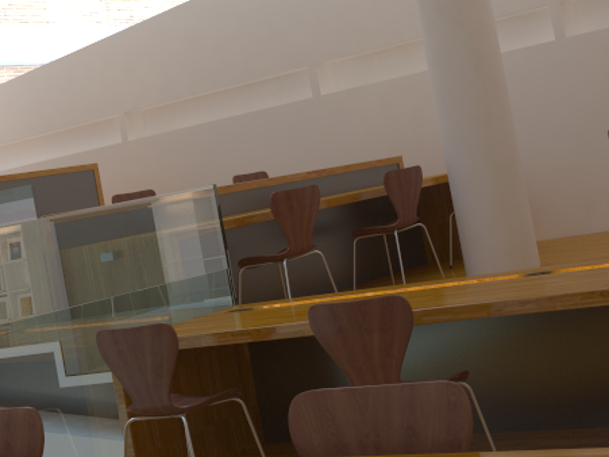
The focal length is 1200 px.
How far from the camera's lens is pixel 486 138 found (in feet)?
21.6

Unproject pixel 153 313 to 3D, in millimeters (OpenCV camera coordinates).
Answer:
(-613, 341, 5081)

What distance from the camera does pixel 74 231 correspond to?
5886mm

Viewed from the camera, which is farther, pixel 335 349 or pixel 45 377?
pixel 45 377

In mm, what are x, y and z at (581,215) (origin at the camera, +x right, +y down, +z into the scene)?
(1941, -83, 8291)

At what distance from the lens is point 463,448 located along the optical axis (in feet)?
6.56

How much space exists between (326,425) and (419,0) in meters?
4.82

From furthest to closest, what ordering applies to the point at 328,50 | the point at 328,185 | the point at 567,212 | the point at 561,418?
the point at 328,50, the point at 567,212, the point at 328,185, the point at 561,418

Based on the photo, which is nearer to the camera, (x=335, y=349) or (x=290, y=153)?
(x=335, y=349)

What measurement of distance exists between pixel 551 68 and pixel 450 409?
259 inches

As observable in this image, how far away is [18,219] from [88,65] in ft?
17.2

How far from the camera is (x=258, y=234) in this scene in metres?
7.17

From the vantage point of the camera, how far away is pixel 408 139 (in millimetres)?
9089

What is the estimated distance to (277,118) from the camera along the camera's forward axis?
9.85 meters

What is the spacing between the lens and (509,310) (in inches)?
145

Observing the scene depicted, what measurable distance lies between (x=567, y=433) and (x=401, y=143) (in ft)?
16.3

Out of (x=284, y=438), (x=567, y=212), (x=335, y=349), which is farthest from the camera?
(x=567, y=212)

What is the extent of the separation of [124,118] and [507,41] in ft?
12.5

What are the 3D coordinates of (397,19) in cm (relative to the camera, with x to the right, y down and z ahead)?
(70, -158, 900)

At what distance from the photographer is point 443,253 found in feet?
27.6

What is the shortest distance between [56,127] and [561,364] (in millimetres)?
7921

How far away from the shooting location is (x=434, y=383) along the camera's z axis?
6.69 feet

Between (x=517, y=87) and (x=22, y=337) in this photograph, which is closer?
(x=22, y=337)
